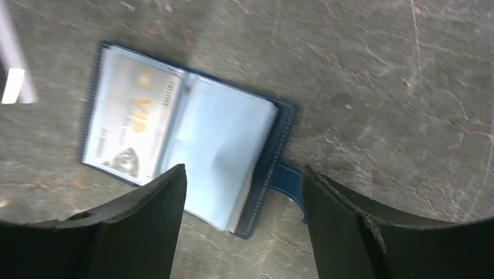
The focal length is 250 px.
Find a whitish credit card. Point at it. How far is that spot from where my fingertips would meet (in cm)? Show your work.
Where the fingertips would meet: at (243, 168), depth ≈ 15.0 cm
Whitish credit card: at (136, 97), depth ≈ 18.6 cm
Forward = object depth - fingertip depth = 18.6 - 15.0 = 3.6 cm
Right of the fingertips ≈ -7.9 cm
Down from the fingertips ≈ -4.9 cm
Total distance = sqrt(forward^2 + right^2 + down^2) = sqrt(3.6^2 + (-7.9)^2 + (-4.9)^2) = 10.0 cm
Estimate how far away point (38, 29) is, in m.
0.209
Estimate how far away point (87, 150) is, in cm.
20.2
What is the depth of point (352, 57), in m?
0.163
